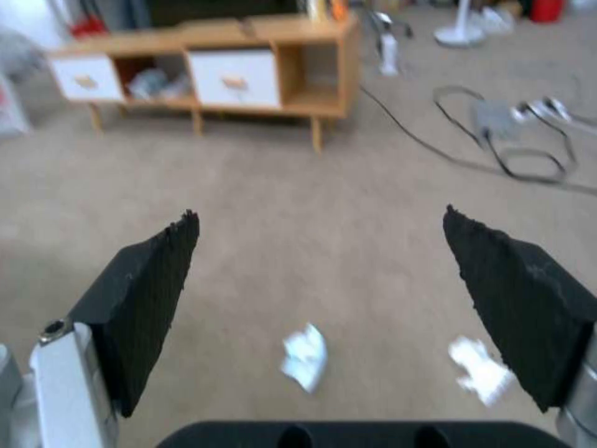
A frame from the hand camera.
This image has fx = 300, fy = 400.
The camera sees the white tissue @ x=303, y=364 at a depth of 725 mm.
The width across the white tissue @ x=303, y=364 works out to 120 mm.
